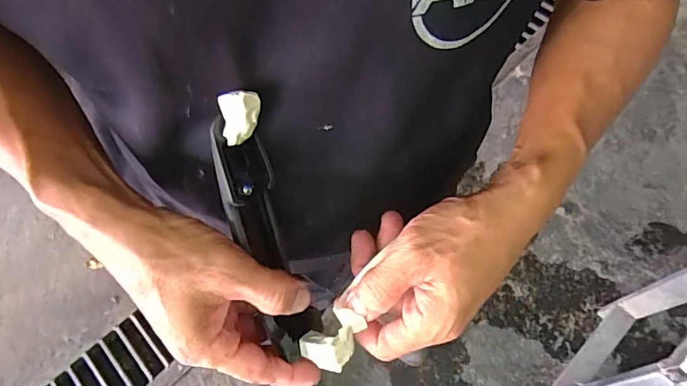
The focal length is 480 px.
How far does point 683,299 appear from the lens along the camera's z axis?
0.922m

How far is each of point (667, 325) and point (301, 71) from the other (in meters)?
1.455

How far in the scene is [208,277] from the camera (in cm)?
27.5

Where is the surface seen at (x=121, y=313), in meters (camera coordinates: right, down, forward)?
(-0.659, 0.357, 1.416)

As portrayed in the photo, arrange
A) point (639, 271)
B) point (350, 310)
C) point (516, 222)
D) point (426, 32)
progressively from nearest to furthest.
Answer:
1. point (426, 32)
2. point (516, 222)
3. point (350, 310)
4. point (639, 271)

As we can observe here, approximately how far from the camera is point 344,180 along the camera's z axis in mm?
327

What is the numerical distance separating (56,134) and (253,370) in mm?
201

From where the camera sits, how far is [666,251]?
1420mm

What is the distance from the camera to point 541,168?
0.295 metres

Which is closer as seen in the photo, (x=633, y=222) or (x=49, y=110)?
(x=49, y=110)

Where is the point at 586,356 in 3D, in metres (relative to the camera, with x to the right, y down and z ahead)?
(0.576, 0.389, 1.133)

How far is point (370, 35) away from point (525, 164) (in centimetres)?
13.4

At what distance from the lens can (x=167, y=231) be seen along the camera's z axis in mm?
280

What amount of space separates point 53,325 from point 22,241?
1.048 ft

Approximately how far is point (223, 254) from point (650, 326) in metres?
1.413

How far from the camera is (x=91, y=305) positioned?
141.9 centimetres

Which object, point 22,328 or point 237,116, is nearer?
point 237,116

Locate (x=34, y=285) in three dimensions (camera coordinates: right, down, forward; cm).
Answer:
(-93.5, 28.1, 144.6)

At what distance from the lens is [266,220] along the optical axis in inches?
12.36

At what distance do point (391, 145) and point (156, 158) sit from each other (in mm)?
157

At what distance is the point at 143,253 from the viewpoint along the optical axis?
272 millimetres

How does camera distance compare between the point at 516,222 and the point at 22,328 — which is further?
the point at 22,328

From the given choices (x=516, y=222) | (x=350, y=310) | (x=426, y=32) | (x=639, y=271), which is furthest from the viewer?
(x=639, y=271)
